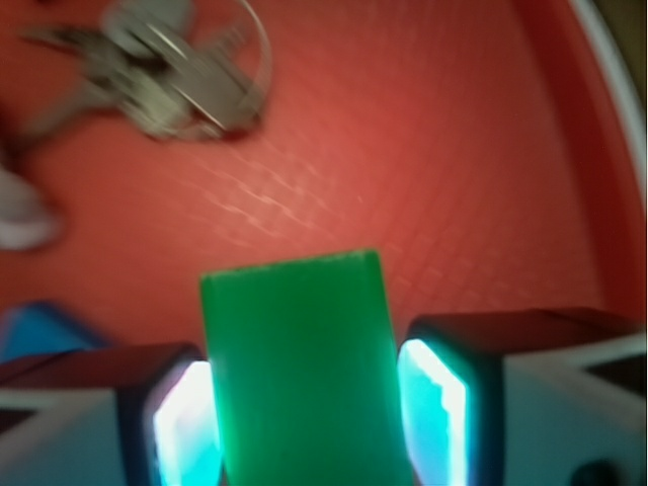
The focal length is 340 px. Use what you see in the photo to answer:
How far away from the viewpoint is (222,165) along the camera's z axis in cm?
10.8

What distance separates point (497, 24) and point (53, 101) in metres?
0.162

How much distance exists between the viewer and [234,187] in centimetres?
10.9

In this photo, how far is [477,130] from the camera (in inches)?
4.58

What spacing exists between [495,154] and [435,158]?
0.023 m

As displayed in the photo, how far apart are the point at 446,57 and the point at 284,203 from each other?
0.259 feet

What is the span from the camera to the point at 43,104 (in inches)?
4.06

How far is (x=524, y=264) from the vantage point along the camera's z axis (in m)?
0.116

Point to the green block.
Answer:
(301,370)

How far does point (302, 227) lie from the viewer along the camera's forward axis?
110 mm

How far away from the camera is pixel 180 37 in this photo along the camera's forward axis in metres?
0.101

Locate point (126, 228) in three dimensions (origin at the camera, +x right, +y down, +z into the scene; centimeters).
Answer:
(-5.8, -0.6, 10.6)

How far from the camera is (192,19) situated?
0.345ft

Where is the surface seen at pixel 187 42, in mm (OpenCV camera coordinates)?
(-38, -65, 102)

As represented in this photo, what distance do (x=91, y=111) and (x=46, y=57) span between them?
0.028 metres
